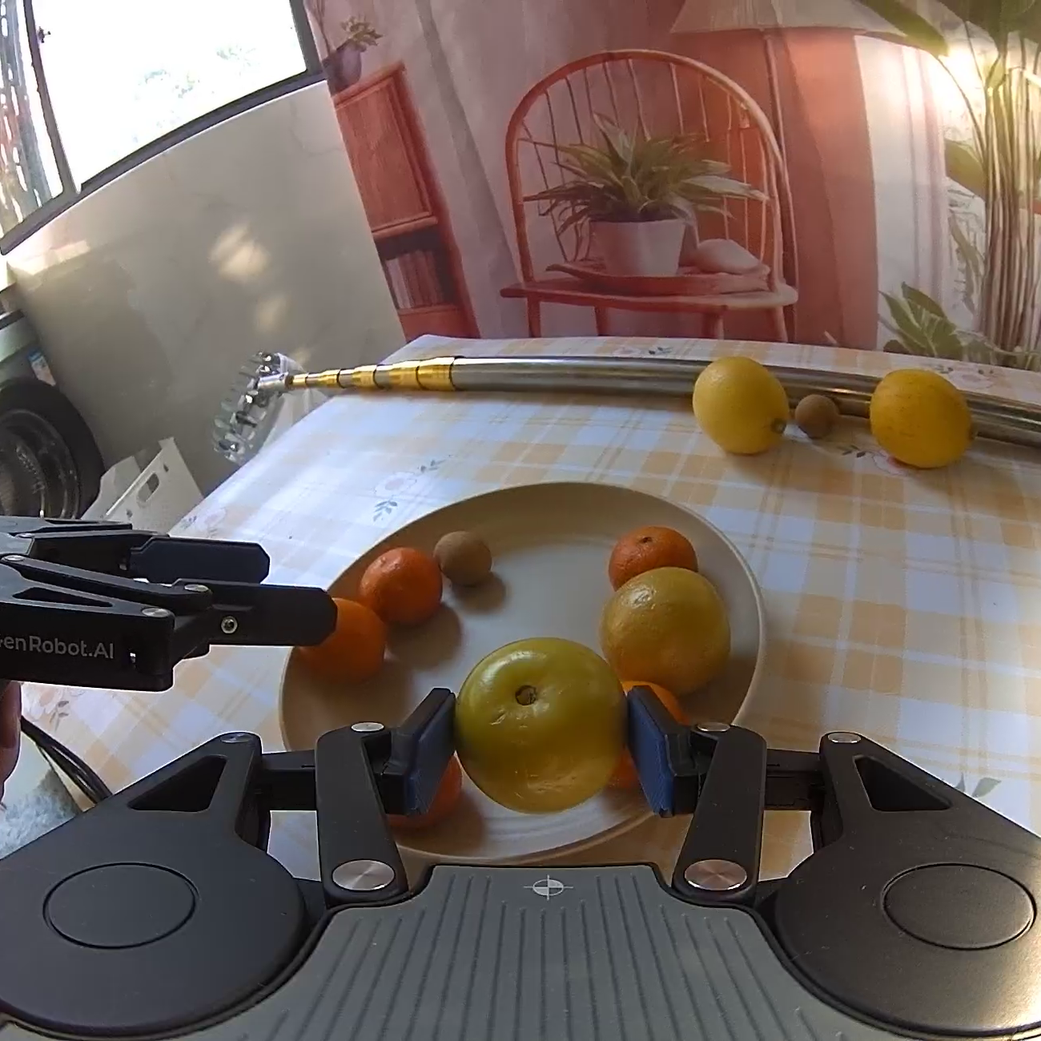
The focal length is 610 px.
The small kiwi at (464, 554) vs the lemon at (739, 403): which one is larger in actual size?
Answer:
The lemon.
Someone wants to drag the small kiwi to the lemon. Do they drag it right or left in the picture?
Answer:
Right.
